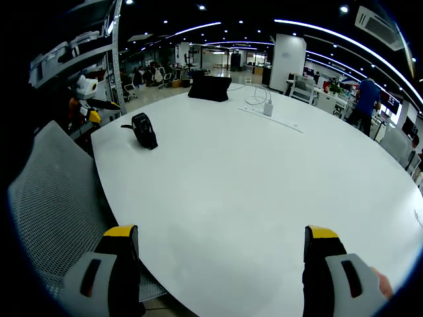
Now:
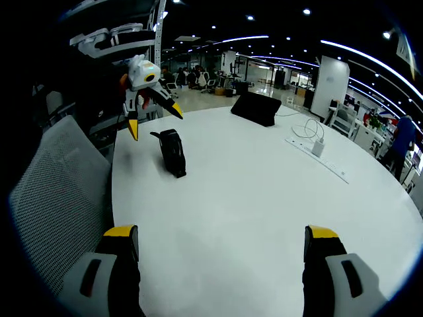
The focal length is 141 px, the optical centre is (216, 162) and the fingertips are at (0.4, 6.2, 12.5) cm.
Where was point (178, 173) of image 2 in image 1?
[152, 145]
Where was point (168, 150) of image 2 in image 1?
[140, 129]
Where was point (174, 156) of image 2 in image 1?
[145, 132]
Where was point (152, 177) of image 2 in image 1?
[129, 155]
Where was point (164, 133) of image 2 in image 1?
[134, 116]
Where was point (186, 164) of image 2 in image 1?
[156, 138]
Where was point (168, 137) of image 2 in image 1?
[139, 119]
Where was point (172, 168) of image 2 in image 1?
[145, 143]
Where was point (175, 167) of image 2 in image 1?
[148, 141]
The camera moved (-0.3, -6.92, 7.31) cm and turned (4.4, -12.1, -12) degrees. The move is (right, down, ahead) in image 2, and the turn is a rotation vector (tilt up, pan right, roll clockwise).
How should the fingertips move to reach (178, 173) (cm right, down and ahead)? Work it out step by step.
Match in image 1: (152, 145)
Lens distortion: too large to triangulate
Depth by eye ≈ 30.7 cm
Right of the camera ≈ -8.5 cm
Down from the camera ≈ 2.5 cm
From the fingertips = (right, down, depth) - fingertips = (-8.5, 2.5, 30.7) - (0.4, 6.2, 12.5) = (-8.9, -3.7, 18.2) cm
Is that point where the fingertips would close? no
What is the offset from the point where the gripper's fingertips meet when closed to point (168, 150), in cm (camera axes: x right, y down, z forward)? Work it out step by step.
Match in image 1: (140, 129)
Lens distortion: too large to triangulate
Depth by eye ≈ 29.3 cm
Right of the camera ≈ -10.6 cm
Down from the camera ≈ -2.7 cm
From the fingertips = (right, down, depth) - fingertips = (-10.6, -2.7, 29.3) - (0.4, 6.2, 12.5) = (-11.0, -8.9, 16.8) cm
Is that point where the fingertips would close? no
